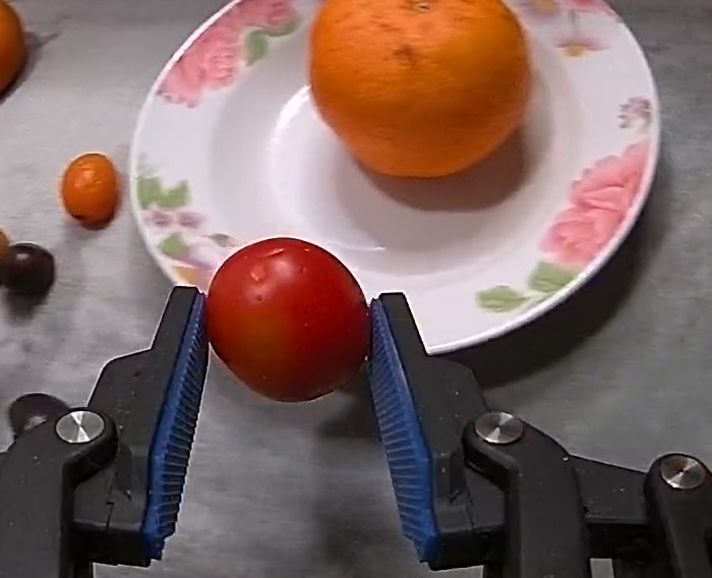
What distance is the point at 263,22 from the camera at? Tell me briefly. Relative to the camera, the point at 263,22 sits at a depth of 23.7 cm.
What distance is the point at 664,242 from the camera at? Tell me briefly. Relative to the camera, the point at 664,242 sits at a depth of 18.4 cm.
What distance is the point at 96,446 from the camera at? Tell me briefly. Relative to the camera, the point at 96,446 sits at a depth of 7.6 cm.
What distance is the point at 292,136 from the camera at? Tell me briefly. Relative to the camera, the point at 292,136 sits at a depth of 23.0 cm.
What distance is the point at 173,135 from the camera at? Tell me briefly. Relative to the camera, the point at 173,135 sits at a depth of 21.4 cm.
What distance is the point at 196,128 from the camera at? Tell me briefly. Relative to the camera, the point at 196,128 sits at a depth of 21.9 cm.
